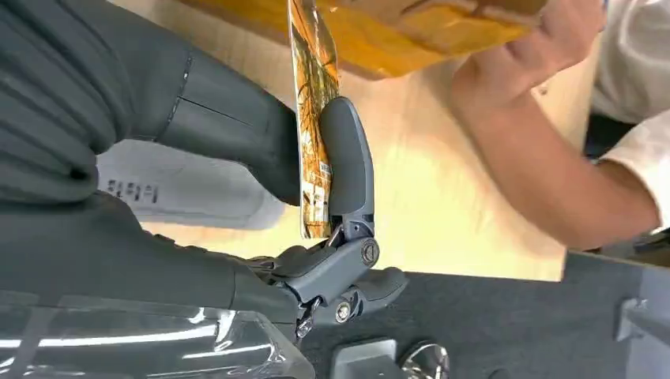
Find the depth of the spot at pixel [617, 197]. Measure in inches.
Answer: 15.7in.
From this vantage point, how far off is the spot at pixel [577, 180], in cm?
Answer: 39.6cm.
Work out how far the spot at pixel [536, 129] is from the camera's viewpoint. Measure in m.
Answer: 0.375m.
